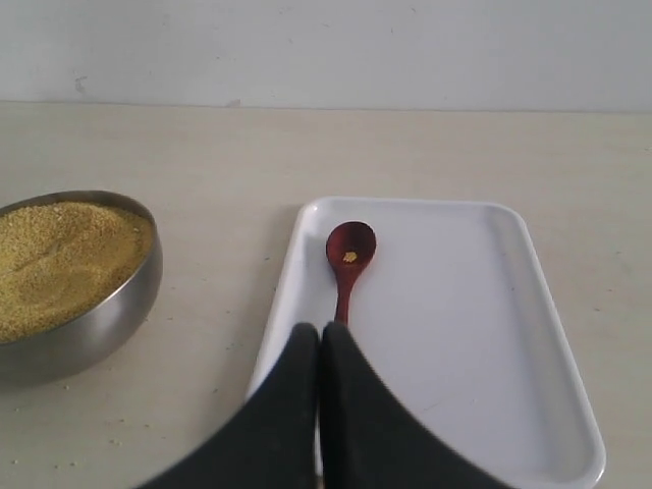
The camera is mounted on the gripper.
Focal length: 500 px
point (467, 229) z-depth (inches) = 18
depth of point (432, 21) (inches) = 24
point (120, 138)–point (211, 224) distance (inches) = 9
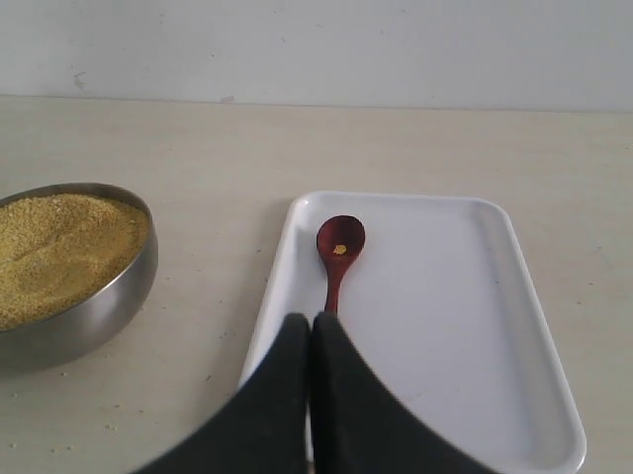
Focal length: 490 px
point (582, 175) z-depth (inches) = 20
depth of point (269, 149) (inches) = 23
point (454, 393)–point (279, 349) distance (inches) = 10
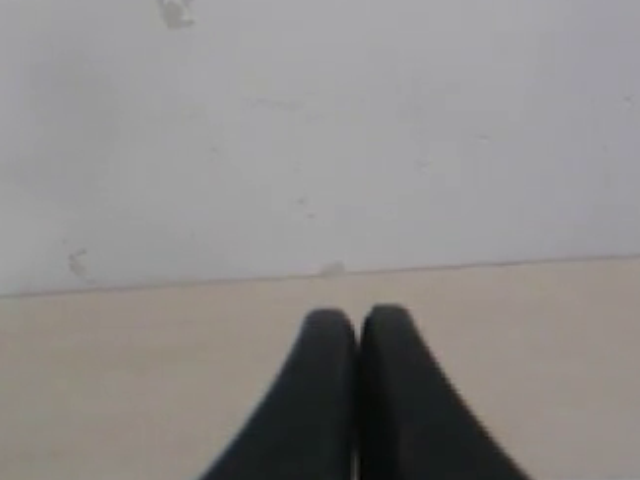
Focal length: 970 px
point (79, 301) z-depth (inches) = 32
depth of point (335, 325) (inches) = 4
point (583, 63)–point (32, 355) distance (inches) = 18
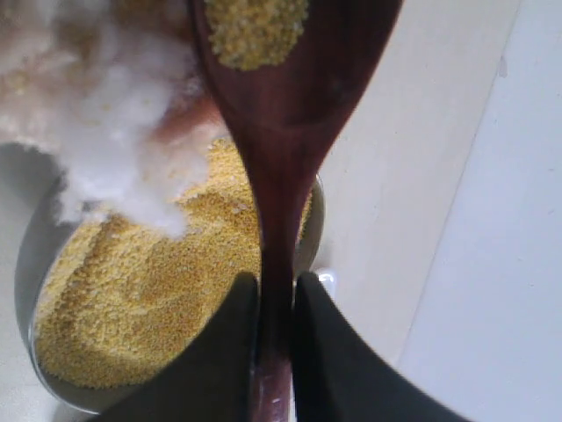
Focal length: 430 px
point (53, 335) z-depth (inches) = 7
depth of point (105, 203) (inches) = 6
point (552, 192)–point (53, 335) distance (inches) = 19
